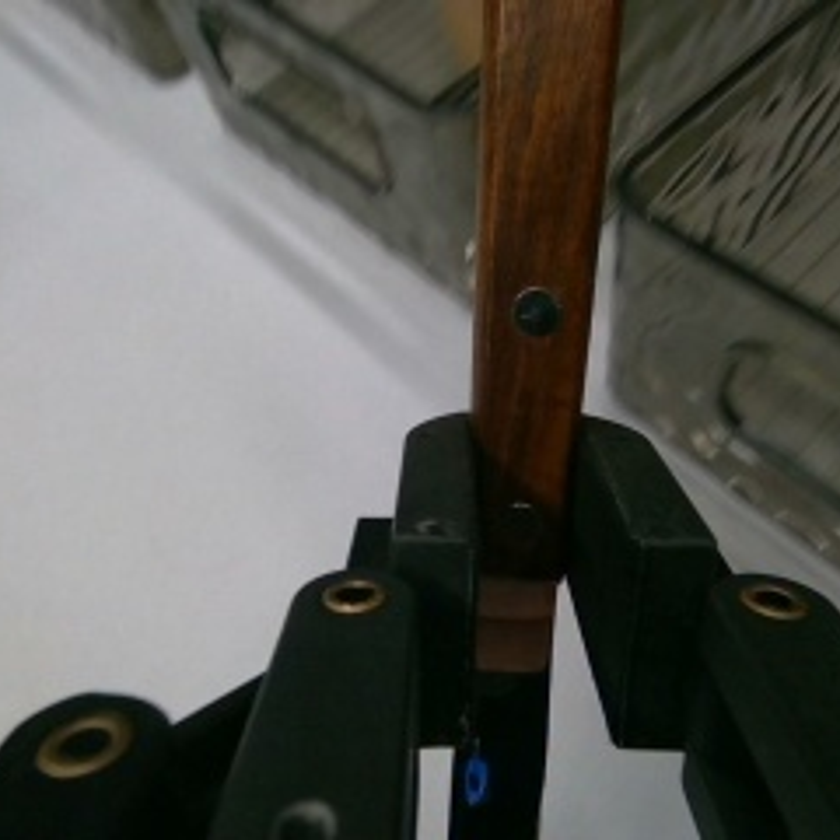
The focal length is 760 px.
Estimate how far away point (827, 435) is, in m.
0.14
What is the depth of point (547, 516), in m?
0.09
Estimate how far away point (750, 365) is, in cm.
14.6
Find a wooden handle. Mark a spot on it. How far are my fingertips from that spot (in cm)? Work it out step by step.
Where the fingertips would meet: pixel (504, 464), depth: about 11.2 cm
Wooden handle: pixel (551, 54), depth: about 7.1 cm
Forward = object depth - fingertip depth = 7.1 - 11.2 = -4.1 cm
Right of the fingertips: about 0.1 cm
Down from the fingertips: about -4.1 cm
Total distance = sqrt(forward^2 + right^2 + down^2) = sqrt((-4.1)^2 + 0.1^2 + (-4.1)^2) = 5.8 cm
